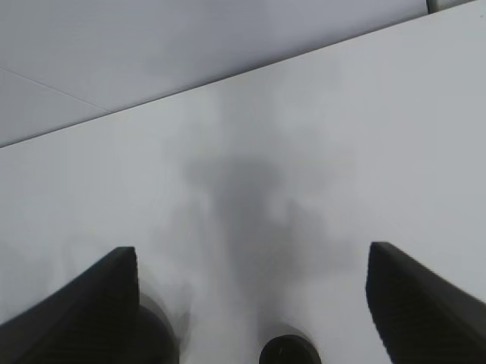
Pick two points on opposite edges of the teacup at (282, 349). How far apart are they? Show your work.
Real size ≈ 4.7 cm
Endpoints: (263, 349), (315, 349)
Size in the image = 315 - 263 = 52 px
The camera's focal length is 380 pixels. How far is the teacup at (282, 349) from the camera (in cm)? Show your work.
Depth = focal length * real size / size in the image = 380 * 4.7 / 52 = 34.3 cm
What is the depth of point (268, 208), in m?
0.400
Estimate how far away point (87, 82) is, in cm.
48.8
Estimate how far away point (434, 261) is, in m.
0.315
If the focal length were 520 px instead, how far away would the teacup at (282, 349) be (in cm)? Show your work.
Depth = focal length * real size / size in the image = 520 * 4.7 / 52 = 47.0 cm
